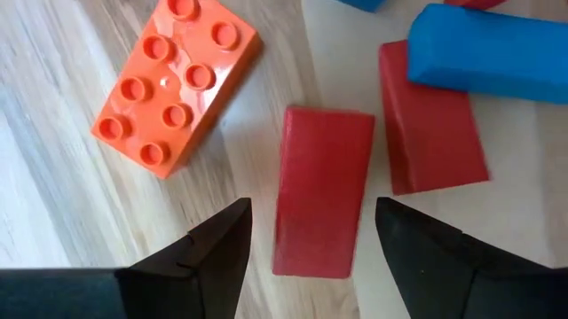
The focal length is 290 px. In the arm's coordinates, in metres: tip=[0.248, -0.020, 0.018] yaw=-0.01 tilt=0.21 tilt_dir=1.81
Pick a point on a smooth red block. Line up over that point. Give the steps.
Smooth red block: at (321, 191)
Spot straight below the gripper: (313, 212)
Gap right in the image ~ 0.002 m
Gap up in the image ~ 0.011 m
Image right, in the arm's axes = (cos(yaw), sin(yaw)) = (cos(-0.01), sin(-0.01)) = (1.000, -0.010)
Image up, in the arm's axes = (-sin(yaw), cos(yaw)) = (0.010, 1.000)
Move = gap right * image right + gap up * image up = 0.002 * (1.000, -0.010) + 0.011 * (0.010, 1.000) = (0.002, 0.011) m
Target = tip + move = (0.248, -0.020) + (0.002, 0.011) = (0.250, -0.009) m
Distance to move = sqrt(0.002**2 + 0.011**2) = 0.011 m
Already lined up (within 0.02 m)? 0.011 < 0.02, so yes
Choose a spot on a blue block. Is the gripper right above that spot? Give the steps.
Blue block: at (488, 53)
Spot straight below the gripper: (313, 212)
Gap right in the image ~ 0.054 m
Gap up in the image ~ 0.055 m
Image right, in the arm's axes = (cos(yaw), sin(yaw)) = (cos(-0.01), sin(-0.01)) = (1.000, -0.010)
Image up, in the arm's axes = (-sin(yaw), cos(yaw)) = (0.010, 1.000)
Move = gap right * image right + gap up * image up = 0.054 * (1.000, -0.010) + 0.055 * (0.010, 1.000) = (0.055, 0.054) m
Target = tip + move = (0.248, -0.020) + (0.055, 0.054) = (0.303, 0.034) m
Distance to move = sqrt(0.055**2 + 0.054**2) = 0.077 m
Lined up (within 0.02 m)? 0.077 >= 0.02, so no
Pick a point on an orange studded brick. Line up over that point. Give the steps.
Orange studded brick: at (177, 80)
Spot straight below the gripper: (313, 212)
Gap right in the image ~ -0.045 m
Gap up in the image ~ 0.049 m
Image right, in the arm's axes = (cos(yaw), sin(yaw)) = (cos(-0.01), sin(-0.01)) = (1.000, -0.010)
Image up, in the arm's axes = (-sin(yaw), cos(yaw)) = (0.010, 1.000)
Move = gap right * image right + gap up * image up = -0.045 * (1.000, -0.010) + 0.049 * (0.010, 1.000) = (-0.045, 0.049) m
Target = tip + move = (0.248, -0.020) + (-0.045, 0.049) = (0.203, 0.029) m
Distance to move = sqrt((-0.045)**2 + 0.049**2) = 0.067 m
Already lined up (within 0.02 m)? 0.067 >= 0.02, so no
